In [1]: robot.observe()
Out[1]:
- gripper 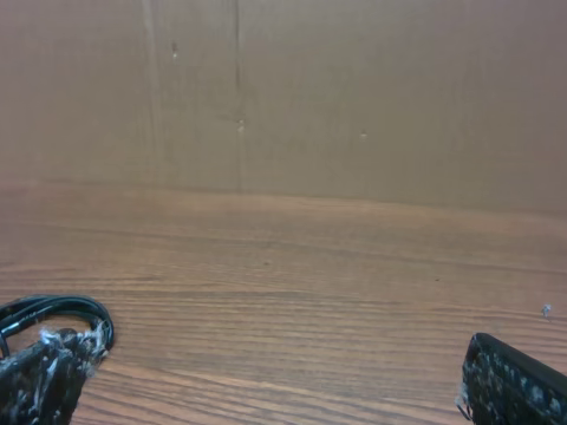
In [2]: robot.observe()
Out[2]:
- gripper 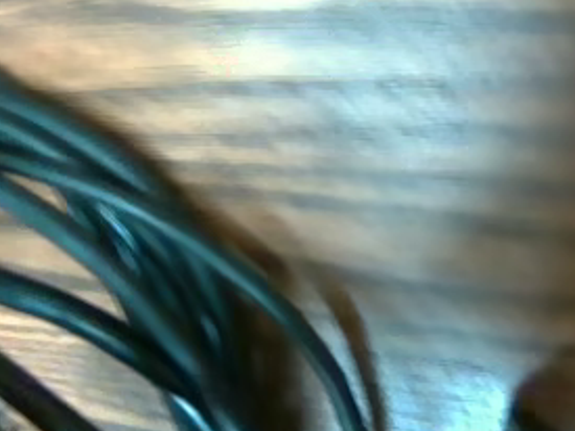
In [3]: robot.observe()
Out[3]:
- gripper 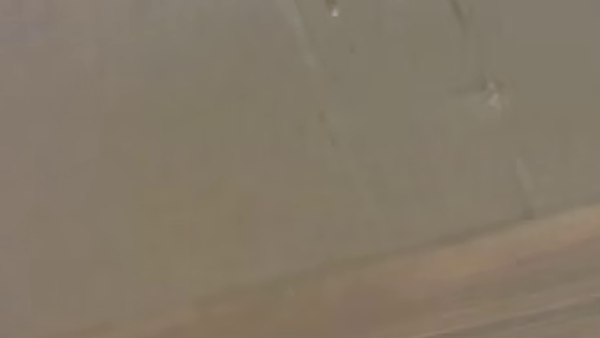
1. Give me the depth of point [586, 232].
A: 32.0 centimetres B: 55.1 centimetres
B
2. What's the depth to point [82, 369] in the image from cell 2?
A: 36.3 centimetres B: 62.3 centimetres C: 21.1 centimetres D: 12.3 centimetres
D
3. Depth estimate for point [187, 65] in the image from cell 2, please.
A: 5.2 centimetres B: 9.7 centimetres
B
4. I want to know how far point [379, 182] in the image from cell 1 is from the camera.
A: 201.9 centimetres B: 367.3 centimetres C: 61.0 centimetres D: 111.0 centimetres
C
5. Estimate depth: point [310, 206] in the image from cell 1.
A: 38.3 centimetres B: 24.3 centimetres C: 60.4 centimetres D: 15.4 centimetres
C
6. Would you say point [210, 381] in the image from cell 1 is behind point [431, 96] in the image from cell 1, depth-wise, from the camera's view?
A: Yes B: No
B
